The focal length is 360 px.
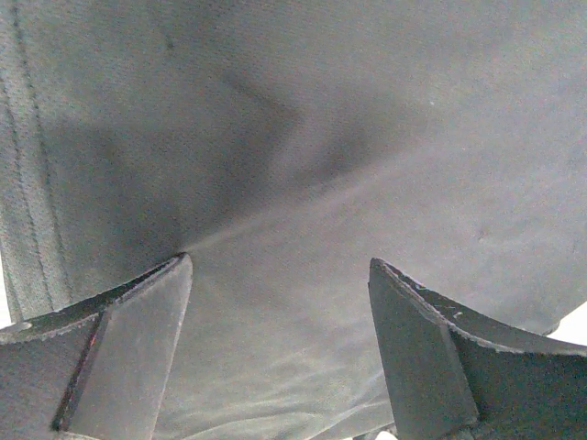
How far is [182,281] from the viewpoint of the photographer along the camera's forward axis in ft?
0.456

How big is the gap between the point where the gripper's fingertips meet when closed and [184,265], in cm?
3.7

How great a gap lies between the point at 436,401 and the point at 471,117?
13.1cm

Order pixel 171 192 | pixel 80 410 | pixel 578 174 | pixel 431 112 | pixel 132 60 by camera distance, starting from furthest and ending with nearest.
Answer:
pixel 578 174, pixel 431 112, pixel 171 192, pixel 132 60, pixel 80 410

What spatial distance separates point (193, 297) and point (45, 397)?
0.101 meters

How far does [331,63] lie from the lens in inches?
4.81

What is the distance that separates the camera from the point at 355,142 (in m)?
0.146

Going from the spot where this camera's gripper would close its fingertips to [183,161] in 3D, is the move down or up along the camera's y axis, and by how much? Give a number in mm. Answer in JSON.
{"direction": "up", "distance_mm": 39}

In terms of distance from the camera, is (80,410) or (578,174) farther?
(578,174)

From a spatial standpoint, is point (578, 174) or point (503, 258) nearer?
point (578, 174)

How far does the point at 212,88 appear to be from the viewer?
112mm

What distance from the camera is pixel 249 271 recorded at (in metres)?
0.169

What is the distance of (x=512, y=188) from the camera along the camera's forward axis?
0.209m

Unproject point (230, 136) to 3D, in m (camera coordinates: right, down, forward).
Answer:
(-0.021, -0.030, 0.124)

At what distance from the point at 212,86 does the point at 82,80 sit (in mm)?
36

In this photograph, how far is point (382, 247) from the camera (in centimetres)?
19.7

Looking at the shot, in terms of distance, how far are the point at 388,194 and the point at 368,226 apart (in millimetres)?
20

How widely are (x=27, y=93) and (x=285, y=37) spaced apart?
74 millimetres

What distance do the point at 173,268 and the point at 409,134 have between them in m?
0.111

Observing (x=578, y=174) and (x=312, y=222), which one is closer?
(x=312, y=222)

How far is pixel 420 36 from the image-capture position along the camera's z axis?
0.420ft

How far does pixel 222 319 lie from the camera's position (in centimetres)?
18.3

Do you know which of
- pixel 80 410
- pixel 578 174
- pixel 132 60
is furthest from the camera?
pixel 578 174

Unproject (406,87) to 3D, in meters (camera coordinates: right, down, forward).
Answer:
(0.045, -0.053, 0.139)

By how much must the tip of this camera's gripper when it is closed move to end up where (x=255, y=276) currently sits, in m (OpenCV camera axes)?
(-0.012, 0.008, 0.023)

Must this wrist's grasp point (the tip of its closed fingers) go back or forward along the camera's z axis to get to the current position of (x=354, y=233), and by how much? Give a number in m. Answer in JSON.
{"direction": "forward", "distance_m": 0.032}

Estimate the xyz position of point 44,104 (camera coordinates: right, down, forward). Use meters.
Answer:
(-0.068, -0.033, 0.098)
